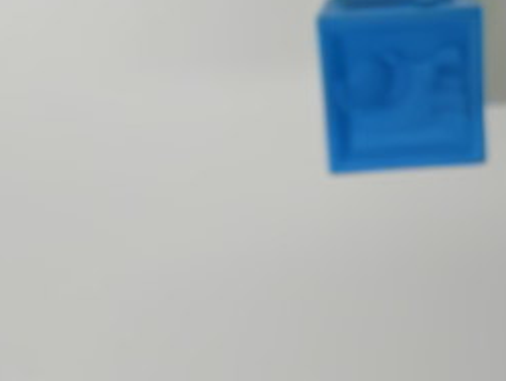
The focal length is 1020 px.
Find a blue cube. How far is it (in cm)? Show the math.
Location: (399, 53)
Edge pixels: (324, 85), (482, 75)
Size in pixels = sqrt((482 - 324)^2 + (85 - 75)^2) = 158 px
True size: about 5.2 cm
Depth = focal length * true size / size in pixels = 1020 * 5.2 / 158 = 33.6 cm
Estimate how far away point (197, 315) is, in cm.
47.4
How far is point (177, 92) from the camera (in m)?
0.444
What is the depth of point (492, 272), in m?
0.467
